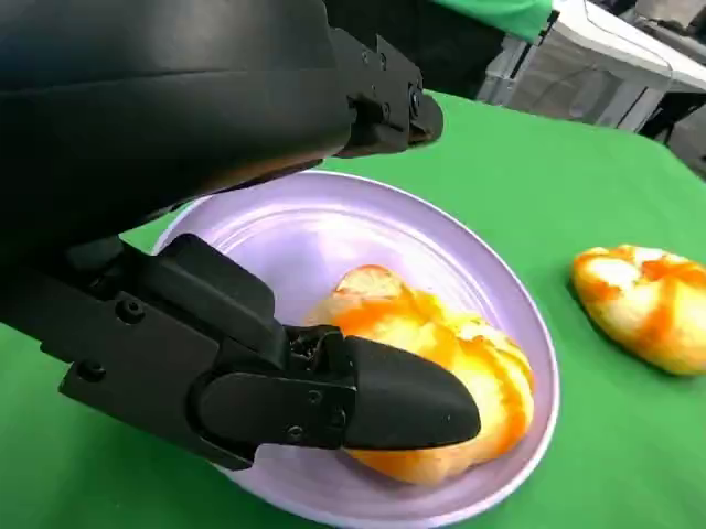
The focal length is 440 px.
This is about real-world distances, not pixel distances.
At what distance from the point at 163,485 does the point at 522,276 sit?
24.8cm

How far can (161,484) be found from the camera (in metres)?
0.148

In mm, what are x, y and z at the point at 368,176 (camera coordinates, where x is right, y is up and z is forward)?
(8, 70, 342)

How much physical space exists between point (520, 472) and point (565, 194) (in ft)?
1.113

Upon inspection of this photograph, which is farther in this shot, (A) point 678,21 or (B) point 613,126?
(A) point 678,21

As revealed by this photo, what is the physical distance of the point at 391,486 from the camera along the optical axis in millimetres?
160

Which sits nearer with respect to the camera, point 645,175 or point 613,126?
point 645,175

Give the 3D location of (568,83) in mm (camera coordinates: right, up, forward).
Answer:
(1231, 1081, 2530)

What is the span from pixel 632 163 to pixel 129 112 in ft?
2.121

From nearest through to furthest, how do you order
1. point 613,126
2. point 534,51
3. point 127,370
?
point 127,370 < point 534,51 < point 613,126

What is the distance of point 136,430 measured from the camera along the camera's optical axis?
15.8 cm

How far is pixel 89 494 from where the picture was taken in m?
0.140

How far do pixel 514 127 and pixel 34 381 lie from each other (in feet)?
1.733

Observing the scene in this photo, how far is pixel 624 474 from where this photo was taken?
0.674 ft

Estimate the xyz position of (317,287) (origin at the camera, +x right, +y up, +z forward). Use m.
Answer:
(-0.022, -0.011, 0.228)

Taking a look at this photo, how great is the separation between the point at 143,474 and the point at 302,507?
6.1cm

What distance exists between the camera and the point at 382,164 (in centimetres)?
36.2

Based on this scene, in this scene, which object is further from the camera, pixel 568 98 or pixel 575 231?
pixel 568 98

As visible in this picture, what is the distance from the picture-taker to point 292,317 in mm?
211

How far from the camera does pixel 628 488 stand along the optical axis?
0.200 metres

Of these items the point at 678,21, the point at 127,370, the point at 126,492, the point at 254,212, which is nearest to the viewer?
the point at 127,370

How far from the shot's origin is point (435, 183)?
366mm
